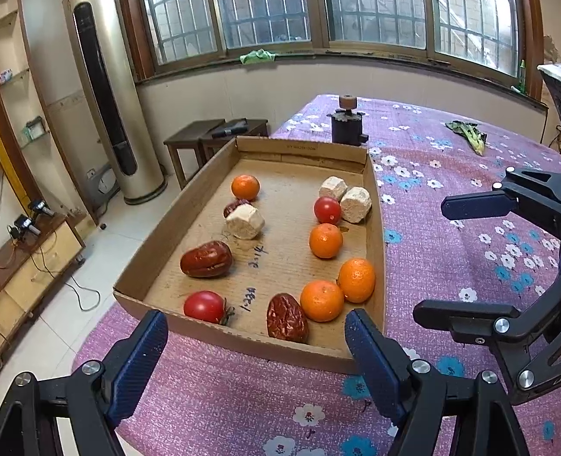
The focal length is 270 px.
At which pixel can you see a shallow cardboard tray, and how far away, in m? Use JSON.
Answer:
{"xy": [375, 199], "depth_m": 0.279}

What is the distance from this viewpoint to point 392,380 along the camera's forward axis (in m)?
0.067

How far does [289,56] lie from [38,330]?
2088mm

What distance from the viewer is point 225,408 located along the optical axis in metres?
0.146

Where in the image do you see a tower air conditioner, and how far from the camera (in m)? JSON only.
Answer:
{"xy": [109, 87], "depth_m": 1.269}

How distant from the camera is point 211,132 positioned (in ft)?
4.697

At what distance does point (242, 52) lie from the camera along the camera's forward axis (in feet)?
4.641

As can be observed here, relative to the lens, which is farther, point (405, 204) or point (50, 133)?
point (50, 133)

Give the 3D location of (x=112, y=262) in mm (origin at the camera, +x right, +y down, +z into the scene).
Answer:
(-994, 199, 1347)

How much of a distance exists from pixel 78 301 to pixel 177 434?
4.802 ft

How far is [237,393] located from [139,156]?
6.229 feet

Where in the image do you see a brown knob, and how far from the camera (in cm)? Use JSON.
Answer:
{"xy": [348, 102], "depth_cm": 42.5}

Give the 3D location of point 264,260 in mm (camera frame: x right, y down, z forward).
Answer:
(-15, 30, 248)

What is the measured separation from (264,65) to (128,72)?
951mm

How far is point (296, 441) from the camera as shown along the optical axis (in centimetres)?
12.7

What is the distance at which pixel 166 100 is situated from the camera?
165.2 centimetres

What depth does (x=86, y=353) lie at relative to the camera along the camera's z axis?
0.175 m

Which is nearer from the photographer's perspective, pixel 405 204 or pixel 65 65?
pixel 405 204

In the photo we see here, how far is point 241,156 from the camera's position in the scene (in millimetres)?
408

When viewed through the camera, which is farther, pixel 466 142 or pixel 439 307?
pixel 466 142

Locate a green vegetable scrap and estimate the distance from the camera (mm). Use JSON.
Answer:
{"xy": [470, 134], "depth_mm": 480}
